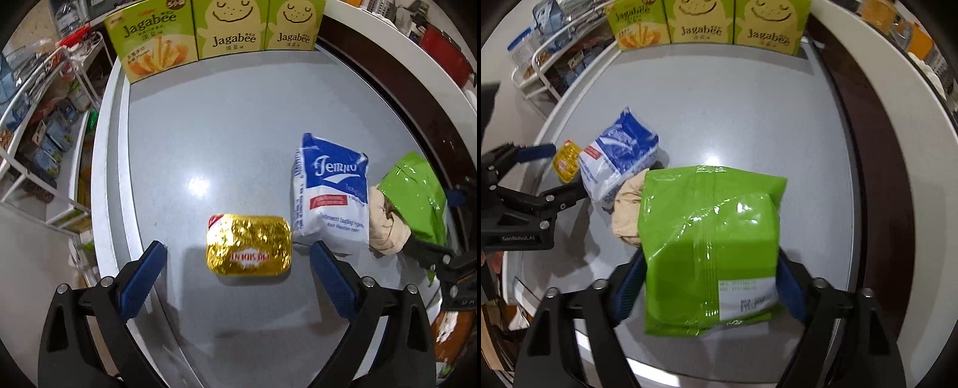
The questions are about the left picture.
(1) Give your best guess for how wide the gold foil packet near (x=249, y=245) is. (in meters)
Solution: 0.049m.
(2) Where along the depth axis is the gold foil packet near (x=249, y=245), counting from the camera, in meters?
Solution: 0.099m.
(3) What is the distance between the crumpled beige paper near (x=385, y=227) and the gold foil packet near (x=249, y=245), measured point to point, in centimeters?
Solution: 9.7cm.
